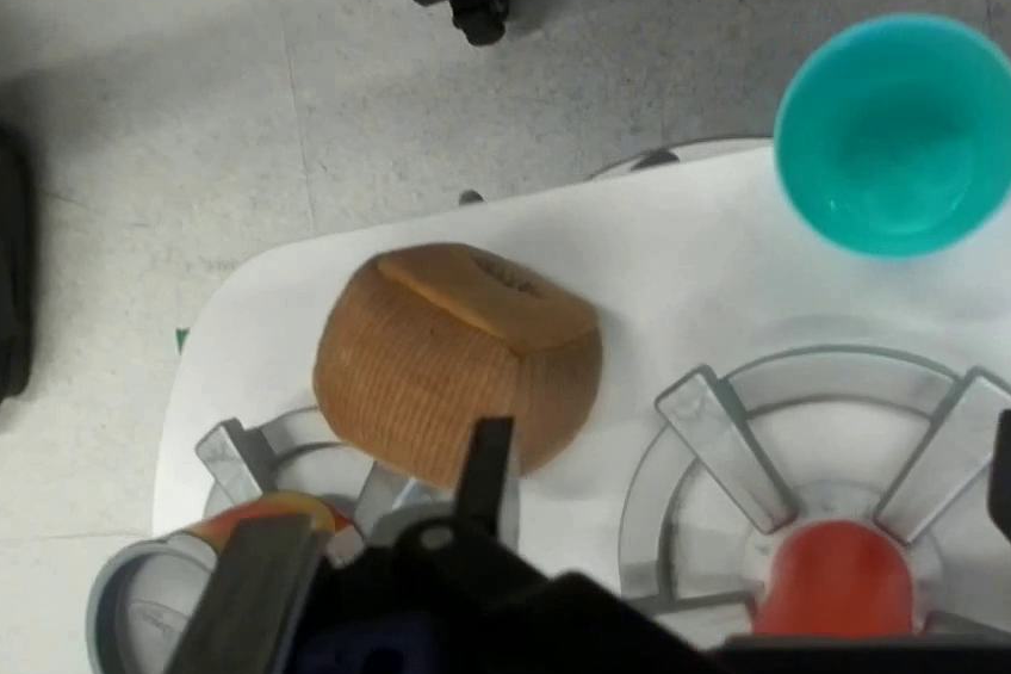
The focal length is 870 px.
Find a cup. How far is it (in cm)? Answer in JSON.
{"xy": [900, 134], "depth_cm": 20.3}
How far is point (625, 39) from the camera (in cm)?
72.2
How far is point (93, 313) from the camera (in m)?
0.977
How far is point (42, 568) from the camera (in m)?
1.042
